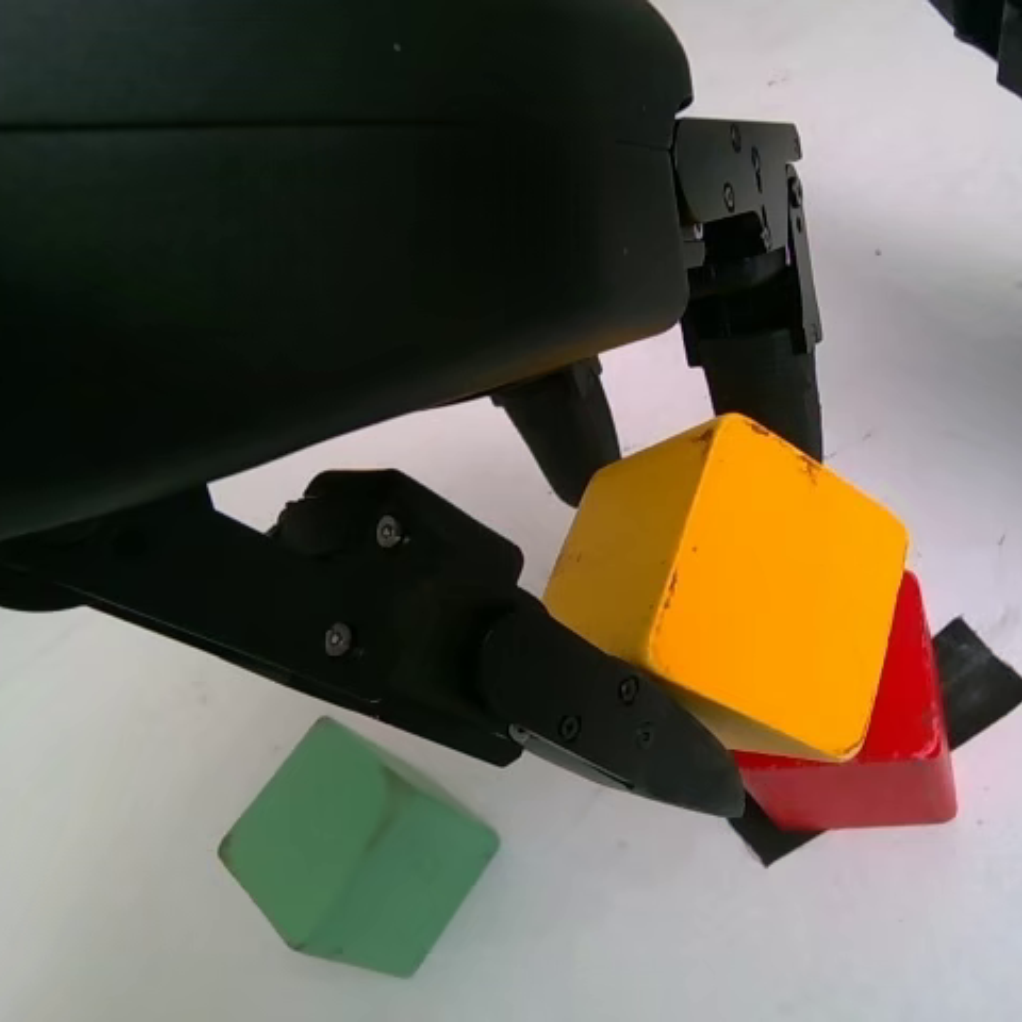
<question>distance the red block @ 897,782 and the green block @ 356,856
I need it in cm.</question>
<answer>Estimated: 13.6 centimetres.</answer>
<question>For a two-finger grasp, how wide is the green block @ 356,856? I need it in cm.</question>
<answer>Best guess: 6.7 centimetres.</answer>
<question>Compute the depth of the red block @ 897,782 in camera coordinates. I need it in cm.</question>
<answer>19.3 centimetres from the camera.</answer>
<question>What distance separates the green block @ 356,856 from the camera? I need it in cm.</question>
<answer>About 21.4 centimetres from the camera.</answer>
